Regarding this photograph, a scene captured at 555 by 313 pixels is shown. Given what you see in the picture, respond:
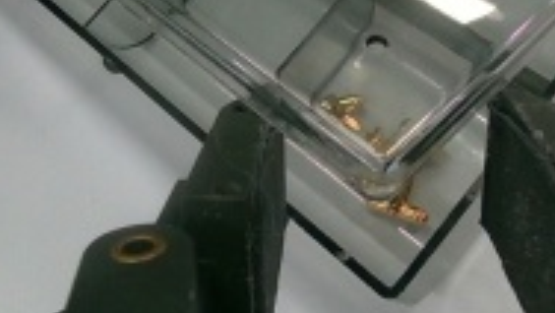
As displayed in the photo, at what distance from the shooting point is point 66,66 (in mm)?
222

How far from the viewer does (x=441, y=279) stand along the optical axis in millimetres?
162

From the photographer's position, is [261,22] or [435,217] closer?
[435,217]

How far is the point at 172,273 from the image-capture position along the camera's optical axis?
6.8 cm

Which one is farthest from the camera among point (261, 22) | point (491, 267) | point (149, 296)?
point (261, 22)

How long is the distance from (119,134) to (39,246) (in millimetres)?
41

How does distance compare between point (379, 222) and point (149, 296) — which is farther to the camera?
point (379, 222)

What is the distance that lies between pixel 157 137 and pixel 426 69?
84 mm

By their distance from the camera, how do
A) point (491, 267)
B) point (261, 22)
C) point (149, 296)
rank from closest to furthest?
point (149, 296) → point (491, 267) → point (261, 22)

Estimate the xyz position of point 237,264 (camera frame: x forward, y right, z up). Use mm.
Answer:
(75, -4, -12)

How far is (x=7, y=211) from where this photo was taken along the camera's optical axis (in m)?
0.212

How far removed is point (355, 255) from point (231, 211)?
0.100 metres

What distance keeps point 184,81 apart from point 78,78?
41 millimetres

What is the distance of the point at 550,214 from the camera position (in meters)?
0.079

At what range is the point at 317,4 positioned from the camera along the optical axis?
0.638ft

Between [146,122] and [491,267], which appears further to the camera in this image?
[146,122]

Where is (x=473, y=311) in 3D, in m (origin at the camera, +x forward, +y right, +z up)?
(0.157, 0.049, -0.039)

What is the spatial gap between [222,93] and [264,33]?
2.2cm

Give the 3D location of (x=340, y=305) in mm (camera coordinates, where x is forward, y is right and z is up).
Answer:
(169, 17, -39)

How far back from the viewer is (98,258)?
0.071 m

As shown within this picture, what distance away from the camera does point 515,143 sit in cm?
8.8

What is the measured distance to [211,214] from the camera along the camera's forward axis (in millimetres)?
75

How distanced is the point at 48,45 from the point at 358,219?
12.6cm
